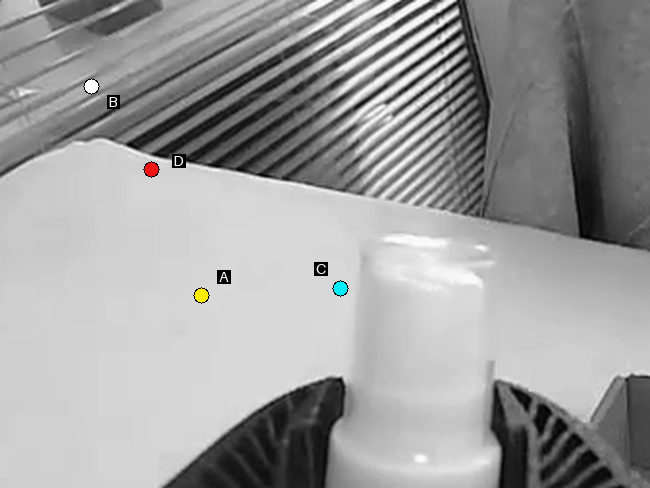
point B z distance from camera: 88.3 cm
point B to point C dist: 45.0 cm
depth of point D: 73.8 cm
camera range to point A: 56.3 cm
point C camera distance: 54.0 cm
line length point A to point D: 20.8 cm
